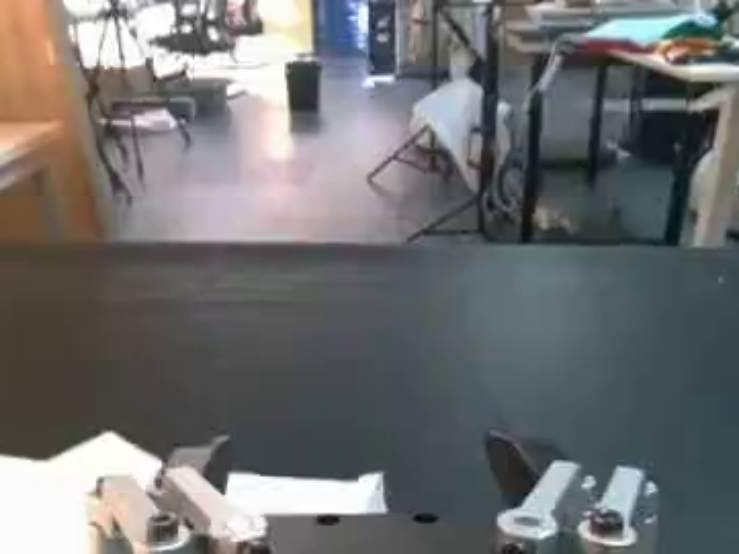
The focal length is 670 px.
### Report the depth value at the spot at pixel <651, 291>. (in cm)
52.9 centimetres

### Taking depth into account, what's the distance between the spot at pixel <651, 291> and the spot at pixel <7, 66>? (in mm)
1382 millimetres

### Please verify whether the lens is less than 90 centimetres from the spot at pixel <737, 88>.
no

